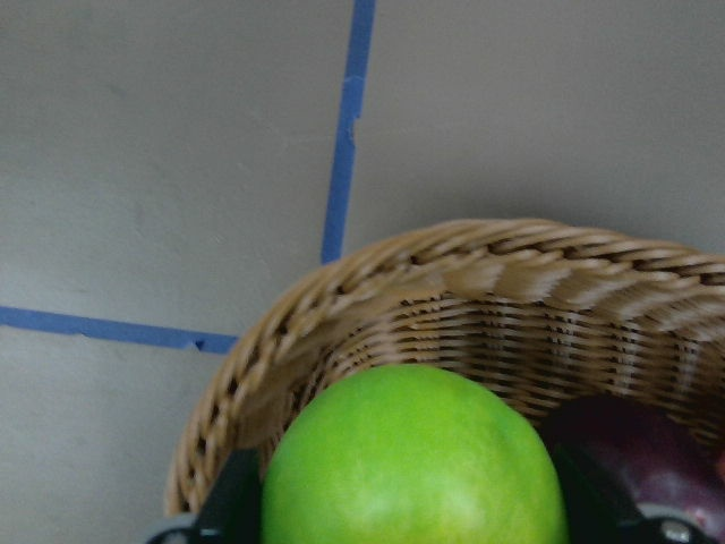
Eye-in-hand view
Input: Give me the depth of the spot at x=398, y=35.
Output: around 244 millimetres
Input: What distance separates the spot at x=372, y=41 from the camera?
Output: around 244 millimetres
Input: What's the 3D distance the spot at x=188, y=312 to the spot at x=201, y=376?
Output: around 33 millimetres
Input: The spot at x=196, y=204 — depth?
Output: around 251 millimetres
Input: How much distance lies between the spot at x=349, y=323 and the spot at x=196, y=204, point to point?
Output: around 94 millimetres
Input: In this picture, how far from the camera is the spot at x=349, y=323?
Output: around 229 millimetres
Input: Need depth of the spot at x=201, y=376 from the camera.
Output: around 262 millimetres
